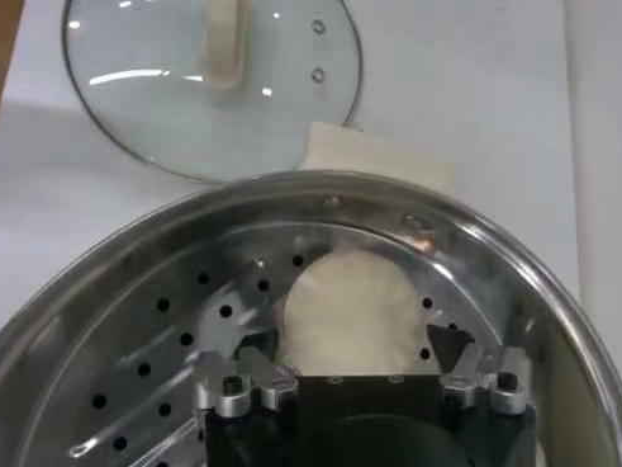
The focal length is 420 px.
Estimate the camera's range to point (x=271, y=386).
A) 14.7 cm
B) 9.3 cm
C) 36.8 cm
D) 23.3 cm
A
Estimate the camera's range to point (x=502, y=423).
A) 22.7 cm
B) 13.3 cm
B
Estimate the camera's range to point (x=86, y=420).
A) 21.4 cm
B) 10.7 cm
A
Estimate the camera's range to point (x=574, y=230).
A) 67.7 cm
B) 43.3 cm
B
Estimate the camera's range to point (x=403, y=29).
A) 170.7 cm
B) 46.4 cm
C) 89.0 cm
B
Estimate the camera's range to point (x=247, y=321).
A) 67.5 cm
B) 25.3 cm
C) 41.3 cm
B
